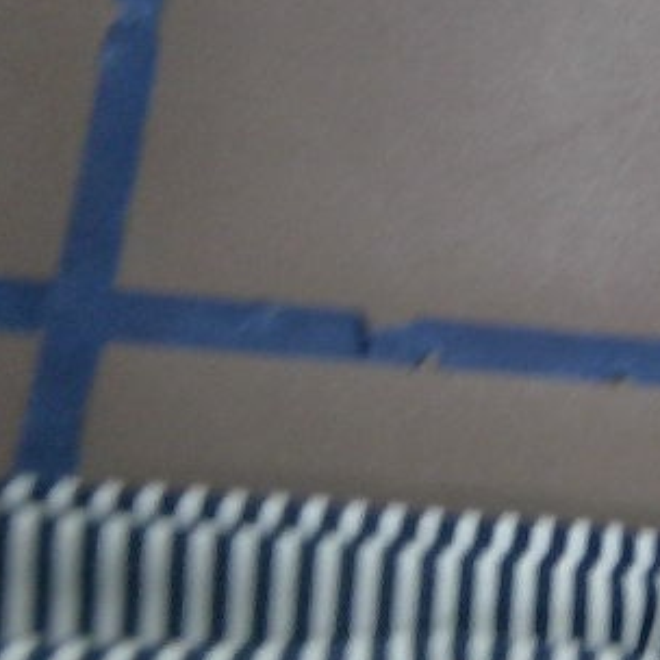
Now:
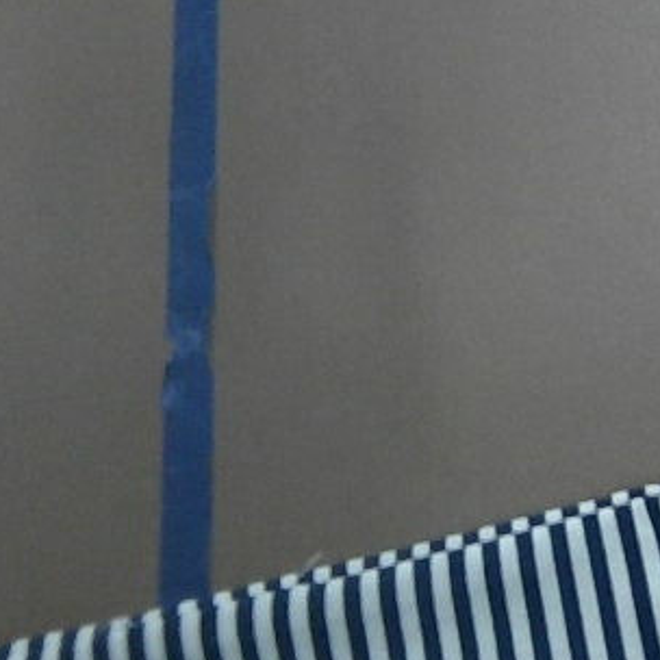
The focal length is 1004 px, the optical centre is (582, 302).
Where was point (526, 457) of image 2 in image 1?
[465, 187]
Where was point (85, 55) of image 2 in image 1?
out of view
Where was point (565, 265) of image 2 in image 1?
[522, 37]
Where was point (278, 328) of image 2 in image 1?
[235, 21]
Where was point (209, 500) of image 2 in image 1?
[137, 157]
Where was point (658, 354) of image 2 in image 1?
[596, 130]
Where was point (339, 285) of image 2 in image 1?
out of view
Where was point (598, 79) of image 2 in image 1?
out of view
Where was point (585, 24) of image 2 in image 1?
out of view
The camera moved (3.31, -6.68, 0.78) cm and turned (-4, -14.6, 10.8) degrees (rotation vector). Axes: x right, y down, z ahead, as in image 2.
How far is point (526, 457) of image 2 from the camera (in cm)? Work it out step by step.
Same point in image 1: (465, 187)
Lens distortion: small
Without the rotation = (465, 187) rotated by (4, 14.6, -10.8) degrees = (694, 115)
Disparity in y = 115 - 457 = -342 px
Pixels from centre = 115 - 302 = -187 px
Depth = (focal length * move down - pixels from centre * move ahead) / disparity = (1004 * (-6.68) - (-187) * 0.78) / (-342) = (-6706.72 - (-145.86)) / (-342) = -6560.86 / (-342) = 19.2 cm
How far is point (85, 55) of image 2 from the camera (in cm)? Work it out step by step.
Same point in image 1: out of view, so can't triangulate
Depth: about 22.3 cm
